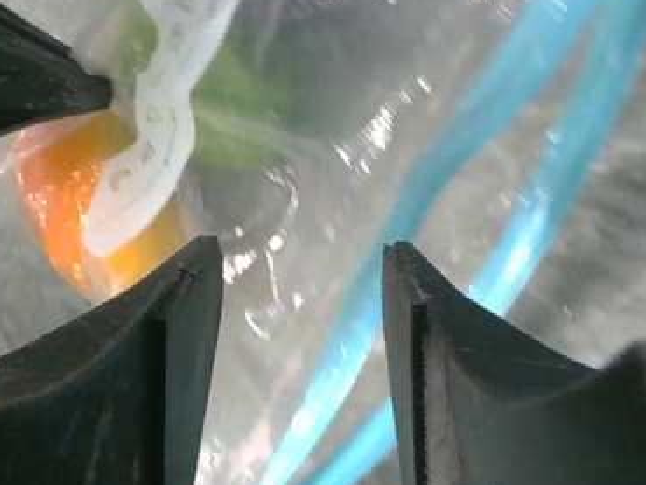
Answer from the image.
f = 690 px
Tell me how far into the scene point (151, 21) sits, measured from the camera. [centimeters] Roughly is fine. Return JSON.
Answer: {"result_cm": 24}
For this image, determine the depth of point (482, 186). [centimeters] Roughly is fine. Return JSON.
Answer: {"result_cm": 23}
I'd like the distance from the camera to point (499, 32). [centimeters] Roughly is fine. Return JSON.
Answer: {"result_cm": 22}
From point (482, 186), how far is point (499, 32)? [centimeters] Roughly is fine. Return JSON.
Answer: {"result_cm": 5}
distance from camera to point (365, 302)? [centimeters] Roughly is fine. Return JSON.
Answer: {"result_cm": 26}
What is the Euclidean distance between point (151, 21) and point (315, 324)? [centimeters] Roughly is fine. Return JSON.
Answer: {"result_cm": 13}
Distance, point (365, 302) to point (456, 230)? [centimeters] Roughly is fine. Return JSON.
Answer: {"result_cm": 4}
What's the camera depth reading for point (315, 324)? [centimeters] Roughly is fine. Return JSON.
Answer: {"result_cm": 28}
